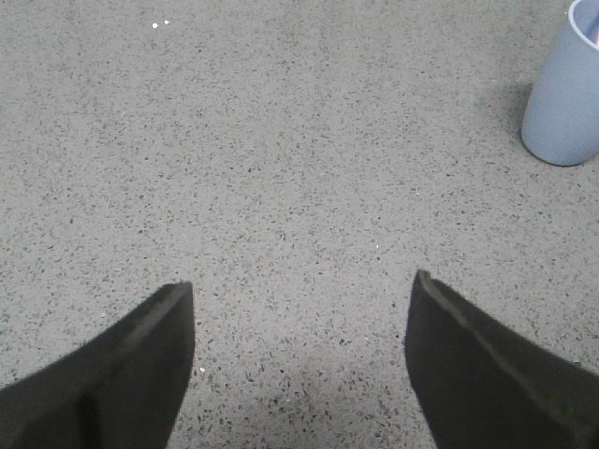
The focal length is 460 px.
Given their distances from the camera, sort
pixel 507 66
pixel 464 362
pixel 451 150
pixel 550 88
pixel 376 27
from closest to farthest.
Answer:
pixel 464 362, pixel 550 88, pixel 451 150, pixel 507 66, pixel 376 27

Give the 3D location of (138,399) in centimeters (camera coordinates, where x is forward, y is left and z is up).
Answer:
(8.3, 2.9, -3.5)

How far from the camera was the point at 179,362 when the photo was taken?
4.03 inches

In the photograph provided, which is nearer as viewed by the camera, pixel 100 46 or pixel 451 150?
pixel 451 150

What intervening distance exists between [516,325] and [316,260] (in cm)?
12.8

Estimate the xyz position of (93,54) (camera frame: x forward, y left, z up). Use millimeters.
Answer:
(416, 186, 134)

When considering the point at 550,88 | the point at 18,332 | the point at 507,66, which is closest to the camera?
the point at 18,332

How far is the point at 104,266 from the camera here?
0.297 metres

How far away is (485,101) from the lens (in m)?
0.396

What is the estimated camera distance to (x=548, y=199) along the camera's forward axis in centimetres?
33.7

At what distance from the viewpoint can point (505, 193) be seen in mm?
340

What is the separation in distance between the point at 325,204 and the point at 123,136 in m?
0.168

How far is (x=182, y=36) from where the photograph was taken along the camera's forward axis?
43.6 centimetres

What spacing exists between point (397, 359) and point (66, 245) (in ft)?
0.729

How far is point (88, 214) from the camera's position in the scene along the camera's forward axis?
31.9cm

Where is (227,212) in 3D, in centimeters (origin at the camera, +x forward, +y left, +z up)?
(32.3, 5.1, -0.6)

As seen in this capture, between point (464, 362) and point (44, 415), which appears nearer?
point (44, 415)

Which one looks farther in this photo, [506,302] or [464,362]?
[506,302]

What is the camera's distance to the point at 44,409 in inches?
2.44

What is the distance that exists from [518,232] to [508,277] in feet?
0.125

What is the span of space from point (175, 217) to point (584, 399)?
0.935ft

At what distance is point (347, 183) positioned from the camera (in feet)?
1.117

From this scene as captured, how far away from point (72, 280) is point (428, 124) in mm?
286
